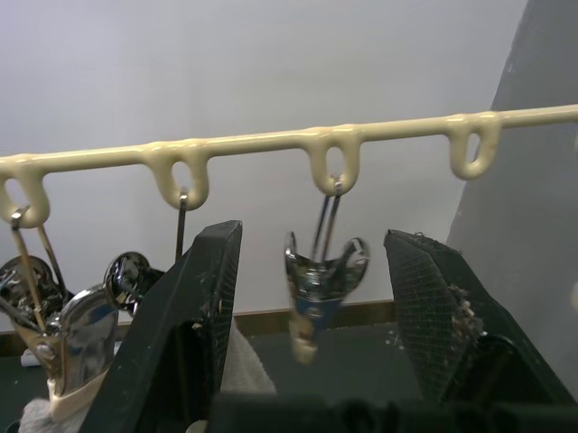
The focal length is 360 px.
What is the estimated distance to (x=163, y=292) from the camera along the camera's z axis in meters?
0.07

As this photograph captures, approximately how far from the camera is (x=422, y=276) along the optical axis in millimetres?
82

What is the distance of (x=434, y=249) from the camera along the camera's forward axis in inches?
3.25

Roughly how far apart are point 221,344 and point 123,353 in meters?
0.02

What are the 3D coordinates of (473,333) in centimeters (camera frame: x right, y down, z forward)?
(3.3, 2.1, 6.3)

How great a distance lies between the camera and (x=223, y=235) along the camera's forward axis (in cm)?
8.5

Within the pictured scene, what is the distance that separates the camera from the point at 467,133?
0.16 metres

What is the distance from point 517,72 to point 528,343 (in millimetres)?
856

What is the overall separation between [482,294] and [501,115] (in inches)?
4.72

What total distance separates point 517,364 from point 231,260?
0.198 ft

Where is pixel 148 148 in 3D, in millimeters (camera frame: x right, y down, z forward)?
(-54, -26, 136)

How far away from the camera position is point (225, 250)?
80 mm

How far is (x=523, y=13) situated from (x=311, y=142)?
72.7cm

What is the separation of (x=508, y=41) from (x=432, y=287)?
792 millimetres

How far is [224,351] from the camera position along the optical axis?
75 mm

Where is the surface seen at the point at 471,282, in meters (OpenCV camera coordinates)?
(0.037, 0.014, 0.072)

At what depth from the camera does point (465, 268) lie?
0.08 meters

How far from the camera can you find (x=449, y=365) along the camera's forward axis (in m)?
0.07
